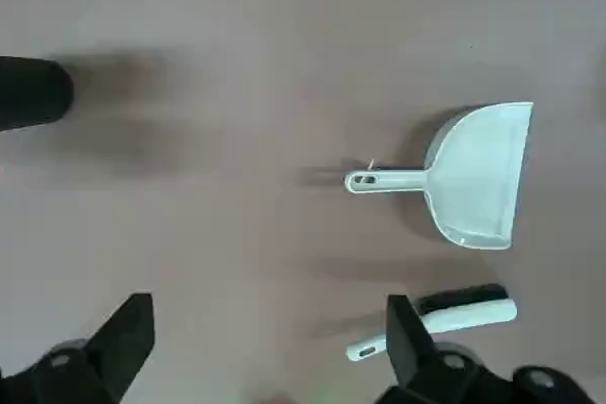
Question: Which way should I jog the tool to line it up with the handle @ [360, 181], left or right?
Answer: Right.

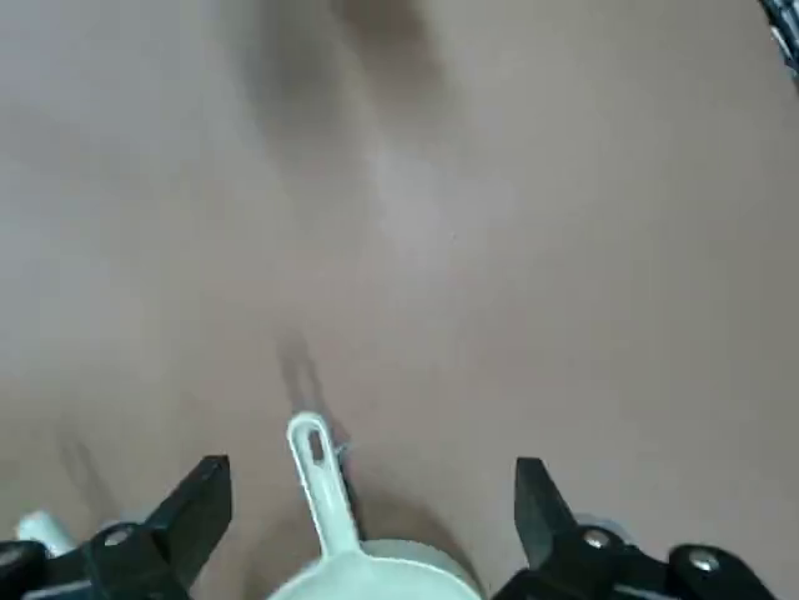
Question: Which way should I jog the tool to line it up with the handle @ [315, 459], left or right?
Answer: Left.

